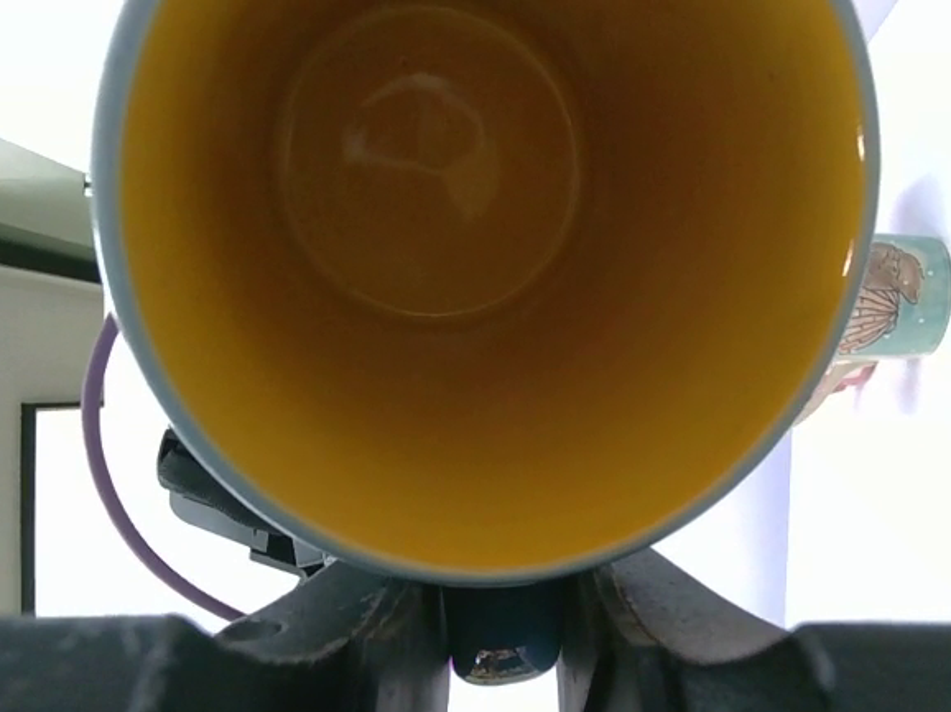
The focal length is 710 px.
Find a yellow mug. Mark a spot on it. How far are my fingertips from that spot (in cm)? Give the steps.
Where the fingertips would meet: at (505, 486), depth: about 14.9 cm
Yellow mug: at (482, 221), depth: about 14.4 cm
Forward = object depth - fingertip depth = 14.4 - 14.9 = -0.5 cm
Right of the fingertips: about -0.4 cm
Down from the fingertips: about -5.4 cm
Total distance = sqrt(forward^2 + right^2 + down^2) = sqrt((-0.5)^2 + (-0.4)^2 + (-5.4)^2) = 5.4 cm
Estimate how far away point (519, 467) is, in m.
0.103
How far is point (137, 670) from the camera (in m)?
0.032
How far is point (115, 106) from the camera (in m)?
0.065
